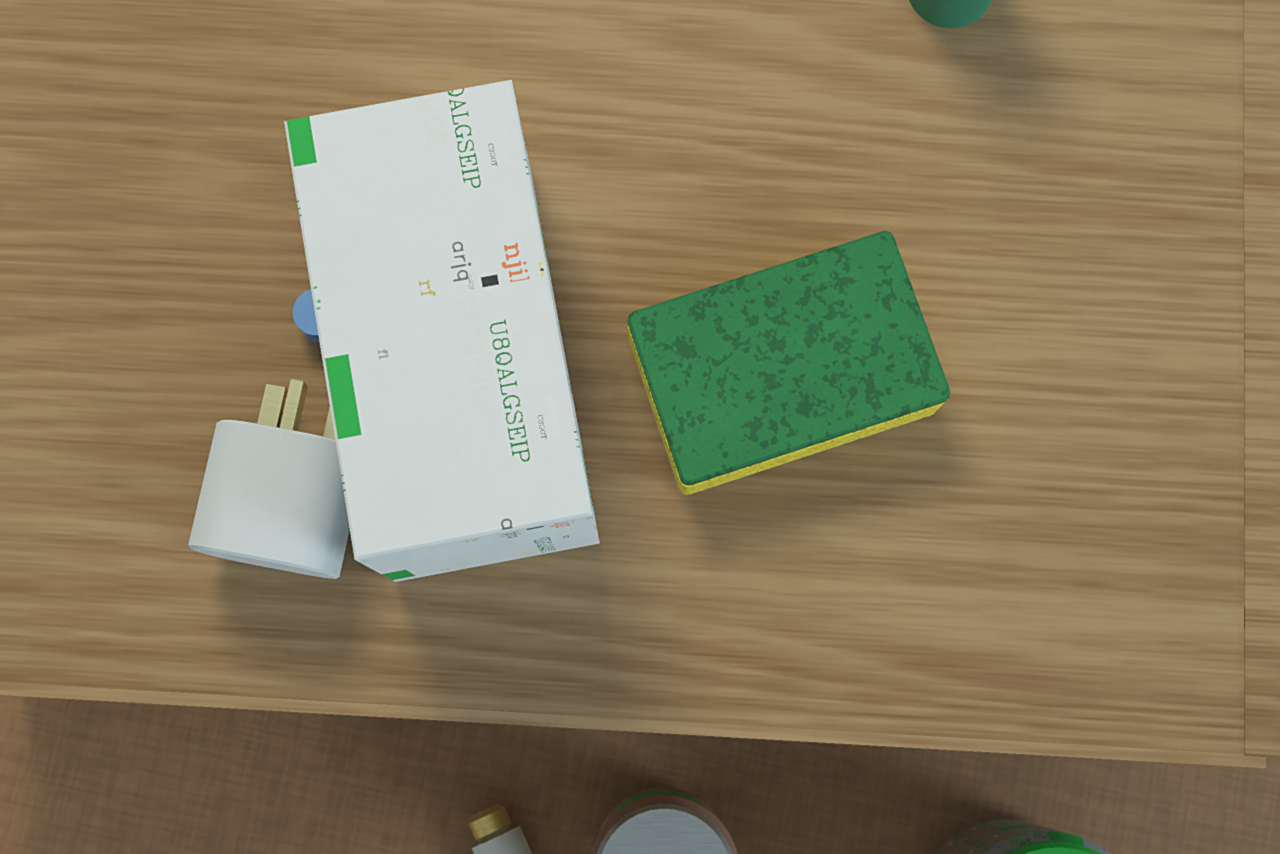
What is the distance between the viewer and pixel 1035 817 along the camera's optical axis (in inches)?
33.38

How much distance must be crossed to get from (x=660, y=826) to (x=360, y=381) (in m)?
0.309

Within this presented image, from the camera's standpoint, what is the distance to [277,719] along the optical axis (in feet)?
2.812

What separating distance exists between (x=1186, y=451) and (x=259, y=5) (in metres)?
0.350

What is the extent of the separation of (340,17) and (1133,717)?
14.00 inches

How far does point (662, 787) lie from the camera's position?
840 mm

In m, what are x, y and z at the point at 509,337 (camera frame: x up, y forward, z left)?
(0.026, 0.496, 0.037)

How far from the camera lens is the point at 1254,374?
1.889ft

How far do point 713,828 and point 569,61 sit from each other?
1.078 feet

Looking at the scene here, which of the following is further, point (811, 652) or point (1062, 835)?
point (1062, 835)

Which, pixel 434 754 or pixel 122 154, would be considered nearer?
pixel 122 154

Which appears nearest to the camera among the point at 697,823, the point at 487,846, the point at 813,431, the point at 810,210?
the point at 813,431

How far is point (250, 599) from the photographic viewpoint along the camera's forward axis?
56.5 centimetres

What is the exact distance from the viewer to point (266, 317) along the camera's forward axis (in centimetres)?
58.1

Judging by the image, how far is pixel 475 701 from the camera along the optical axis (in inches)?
22.02

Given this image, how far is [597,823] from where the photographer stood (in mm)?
848

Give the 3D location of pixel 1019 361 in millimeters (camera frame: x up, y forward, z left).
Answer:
(22, 577, -127)
